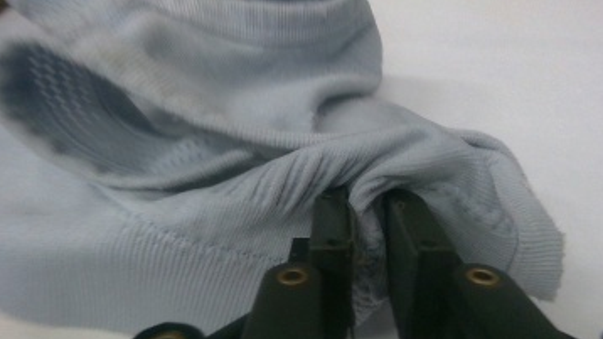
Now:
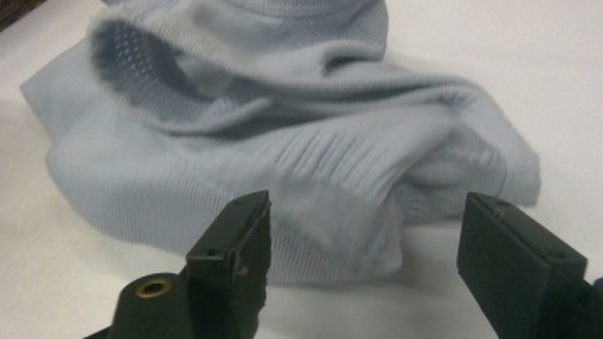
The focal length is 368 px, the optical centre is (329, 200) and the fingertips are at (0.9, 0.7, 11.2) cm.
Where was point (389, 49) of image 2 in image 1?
[385, 74]
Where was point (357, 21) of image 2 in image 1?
[350, 49]
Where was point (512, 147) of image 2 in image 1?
[531, 218]
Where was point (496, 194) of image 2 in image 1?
[501, 271]
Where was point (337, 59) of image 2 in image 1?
[330, 99]
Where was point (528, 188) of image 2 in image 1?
[545, 272]
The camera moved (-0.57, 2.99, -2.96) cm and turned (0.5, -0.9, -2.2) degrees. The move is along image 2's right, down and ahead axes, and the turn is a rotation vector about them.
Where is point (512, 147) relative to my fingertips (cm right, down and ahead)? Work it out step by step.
Match in image 1: (531, 218)
Lens distortion: small
With the camera's turn undone = (531, 218) rotated by (-0.5, 0.9, 2.2) degrees = (538, 229)
Disparity in y = 229 - 147 = 82 px
Pixels from centre = 229 - 200 = 29 px
Depth = (focal length · move down - pixels from centre · move ahead) / disparity = (368 · 2.99 - 29 · (-2.96)) / 82 = (1100.32 - (-85.84)) / 82 = 1186.16 / 82 = 14.5 cm
Right of the camera = (x - centre x) · depth / focal length = (512 - 329) · 14.5 / 368 = 7.2 cm
Down from the camera = (y - centre y) · depth / focal length = (147 - 200) · 14.5 / 368 = -2.1 cm
Offset = (right, down, depth) - fingertips = (7.2, -2.1, 14.5) - (0.9, 0.7, 11.2) = (6.3, -2.8, 3.3) cm
If I closed now, would that point be between the fingertips? no
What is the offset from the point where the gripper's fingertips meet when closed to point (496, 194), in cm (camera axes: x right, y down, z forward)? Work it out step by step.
Match in image 1: (501, 271)
Lens distortion: small
With the camera's turn undone = (501, 271) rotated by (-0.5, 0.9, 2.2) degrees = (505, 282)
Disparity in y = 282 - 194 = 88 px
Pixels from centre = 282 - 200 = 82 px
Depth = (focal length · move down - pixels from centre · move ahead) / disparity = (368 · 2.99 - 82 · (-2.96)) / 88 = (1100.32 - (-242.72)) / 88 = 1343.04 / 88 = 15.3 cm
Right of the camera = (x - centre x) · depth / focal length = (496 - 329) · 15.3 / 368 = 6.9 cm
Down from the camera = (y - centre y) · depth / focal length = (194 - 200) · 15.3 / 368 = -0.2 cm
Offset = (right, down, depth) - fingertips = (6.9, -0.2, 15.3) - (0.9, 0.7, 11.2) = (6.0, -0.9, 4.1) cm
If I closed now, would that point be between the fingertips? no
